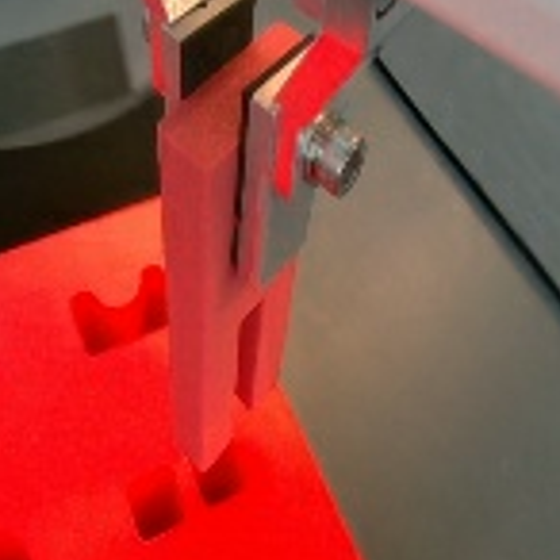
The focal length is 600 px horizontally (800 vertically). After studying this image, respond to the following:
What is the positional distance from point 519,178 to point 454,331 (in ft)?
0.30

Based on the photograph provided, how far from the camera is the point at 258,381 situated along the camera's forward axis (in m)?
0.19

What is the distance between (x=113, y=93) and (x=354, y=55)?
1.022 feet

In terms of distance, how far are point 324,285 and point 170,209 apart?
0.22 metres

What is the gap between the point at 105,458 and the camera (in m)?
0.21

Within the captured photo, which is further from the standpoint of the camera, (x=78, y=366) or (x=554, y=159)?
(x=554, y=159)

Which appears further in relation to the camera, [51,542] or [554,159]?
[554,159]

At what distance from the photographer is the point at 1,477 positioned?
0.20m

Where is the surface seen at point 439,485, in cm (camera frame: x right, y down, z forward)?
(7.3, 7.1, 28.5)

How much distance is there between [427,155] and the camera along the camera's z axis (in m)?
0.41

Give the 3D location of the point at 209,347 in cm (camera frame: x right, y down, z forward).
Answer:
(-1.7, 1.2, 14.5)

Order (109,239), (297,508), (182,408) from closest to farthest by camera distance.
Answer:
1. (182,408)
2. (297,508)
3. (109,239)

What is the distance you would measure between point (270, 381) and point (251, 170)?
3.76 inches

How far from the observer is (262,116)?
11.0 centimetres

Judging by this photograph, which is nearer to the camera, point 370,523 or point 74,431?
point 74,431

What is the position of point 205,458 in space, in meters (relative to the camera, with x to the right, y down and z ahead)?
(-0.023, 0.041, 0.182)

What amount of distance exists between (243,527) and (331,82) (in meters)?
0.14

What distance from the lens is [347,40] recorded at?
0.10m

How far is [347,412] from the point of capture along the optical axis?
11.73 inches

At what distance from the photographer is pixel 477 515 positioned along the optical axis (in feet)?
0.92

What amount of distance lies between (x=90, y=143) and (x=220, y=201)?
19.9cm

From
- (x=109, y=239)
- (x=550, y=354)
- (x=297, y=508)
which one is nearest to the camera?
(x=297, y=508)

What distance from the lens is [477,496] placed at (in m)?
0.28
